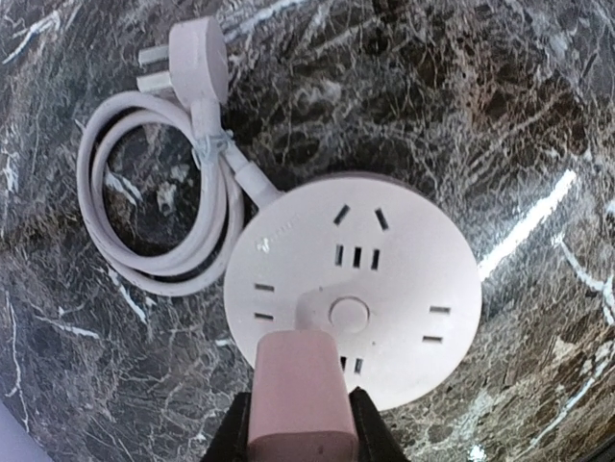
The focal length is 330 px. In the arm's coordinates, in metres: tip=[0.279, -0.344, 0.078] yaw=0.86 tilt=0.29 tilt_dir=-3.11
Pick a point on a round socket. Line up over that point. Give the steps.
Round socket: at (384, 279)
Going straight down, the gripper lands at: (331, 319)
Error right in the image ≈ 0.022 m
Error up in the image ≈ 0.032 m
Image right, in the arm's axes = (cos(yaw), sin(yaw)) = (cos(0.86), sin(0.86)) = (0.652, 0.758)
Image up, in the arm's axes = (-sin(yaw), cos(yaw)) = (-0.758, 0.652)
Move = error right * image right + error up * image up = 0.022 * (0.652, 0.758) + 0.032 * (-0.758, 0.652) = (-0.010, 0.038) m
Goal = tip + move = (0.279, -0.344) + (-0.010, 0.038) = (0.269, -0.306) m
Distance to move = sqrt((-0.010)^2 + 0.038^2) = 0.039 m
Lined up before moving (within 0.02 m)? 0.039 >= 0.02, so no
